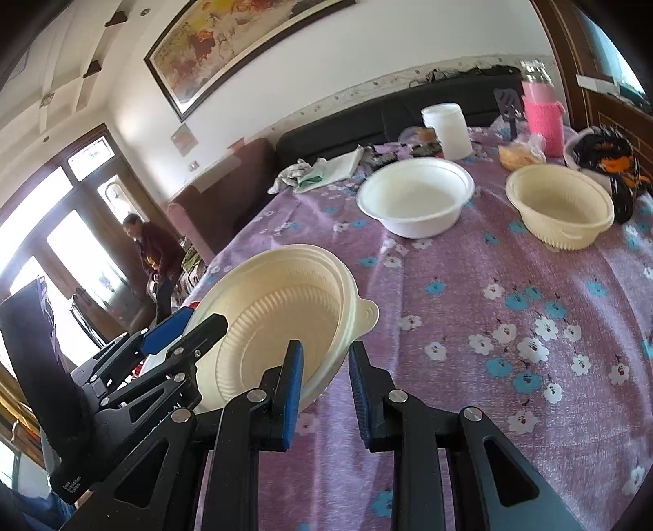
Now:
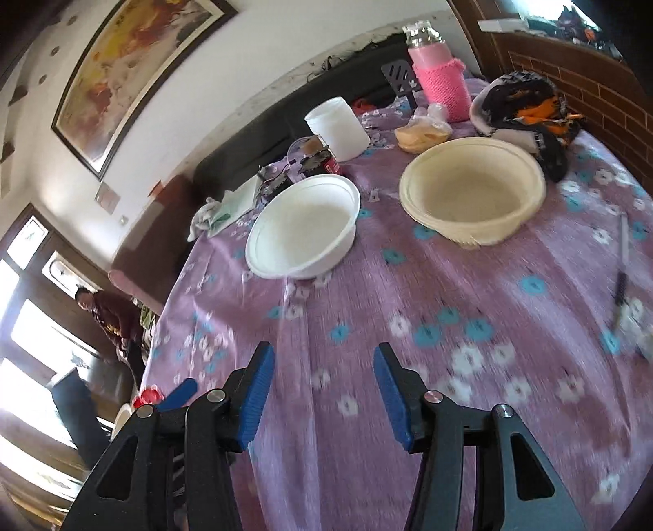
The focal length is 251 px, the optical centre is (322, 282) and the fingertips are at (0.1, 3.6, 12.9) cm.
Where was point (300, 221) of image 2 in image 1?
[410, 190]
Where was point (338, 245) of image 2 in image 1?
[447, 214]
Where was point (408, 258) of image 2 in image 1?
[503, 244]
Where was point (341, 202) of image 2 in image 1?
[452, 185]
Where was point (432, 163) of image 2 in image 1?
[532, 176]
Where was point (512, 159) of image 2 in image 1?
[594, 192]
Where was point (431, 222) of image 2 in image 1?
[531, 213]
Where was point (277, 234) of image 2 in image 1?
[389, 193]
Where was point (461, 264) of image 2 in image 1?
[547, 258]
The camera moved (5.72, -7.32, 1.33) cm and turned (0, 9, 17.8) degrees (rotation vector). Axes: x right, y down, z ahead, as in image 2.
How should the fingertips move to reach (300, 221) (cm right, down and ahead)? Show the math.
Same point in image 1: (410, 190)
Lens distortion: too large to triangulate
Depth by eye: about 33.8 cm
Right of the camera: about -3.0 cm
Down from the camera: about -8.4 cm
Offset = (right, down, depth) - fingertips = (-3.0, -8.4, 33.8) - (0.1, 3.6, 12.9) = (-3.1, -12.0, 20.9) cm
Between the fingers? no
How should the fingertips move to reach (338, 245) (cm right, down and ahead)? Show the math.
Same point in image 1: (447, 214)
Lens distortion: too large to triangulate
Depth by eye: about 24.8 cm
Right of the camera = (x - centre x) * depth / focal length = (338 - 322) * 24.8 / 251 = 1.6 cm
Down from the camera = (y - centre y) * depth / focal length = (245 - 282) * 24.8 / 251 = -3.7 cm
Offset = (right, down, depth) - fingertips = (1.6, -3.7, 24.8) - (0.1, 3.6, 12.9) = (1.5, -7.3, 11.9) cm
Between the fingers? no
